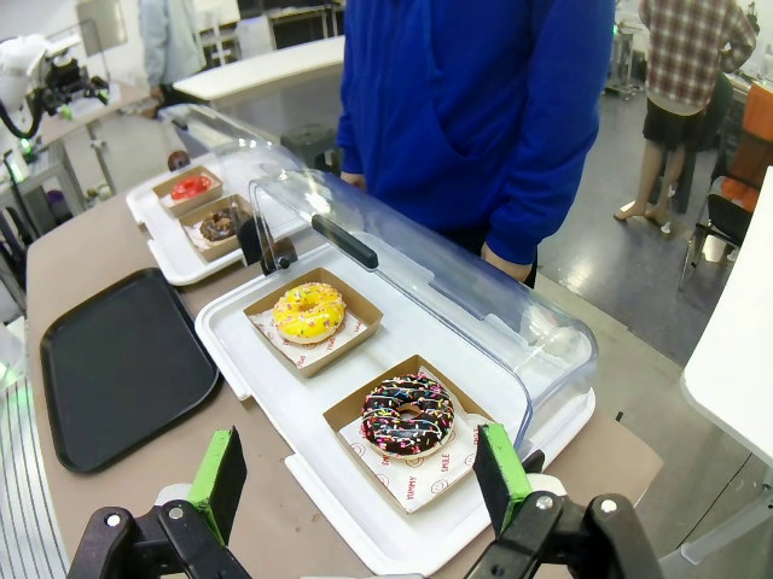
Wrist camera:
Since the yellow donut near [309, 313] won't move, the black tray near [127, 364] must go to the right in the image to meet it.
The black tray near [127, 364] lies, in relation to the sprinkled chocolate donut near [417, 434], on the left side of it in the image.
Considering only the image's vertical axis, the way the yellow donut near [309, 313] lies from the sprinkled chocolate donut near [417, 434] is up.
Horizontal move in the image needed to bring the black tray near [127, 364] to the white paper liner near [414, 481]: right.
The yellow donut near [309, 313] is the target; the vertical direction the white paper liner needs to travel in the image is up.
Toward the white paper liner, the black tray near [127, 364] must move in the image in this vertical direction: down.
